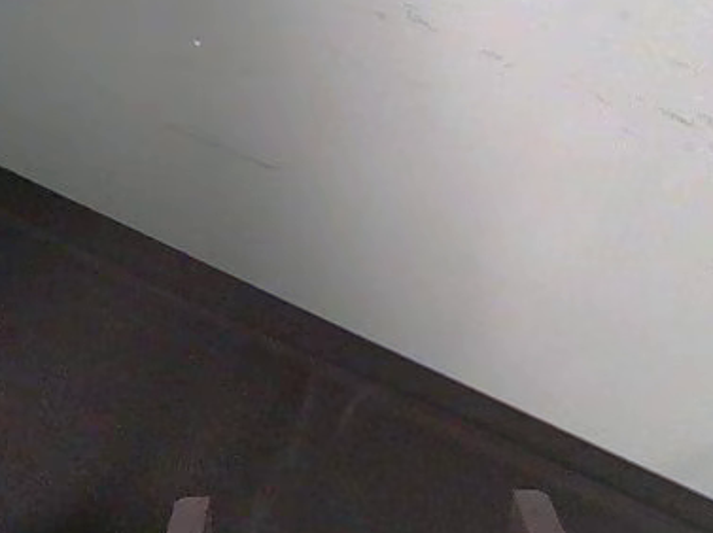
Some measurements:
How much further from the camera does the surface at (473,91) appear to be than the surface at (634,528)?
284 mm

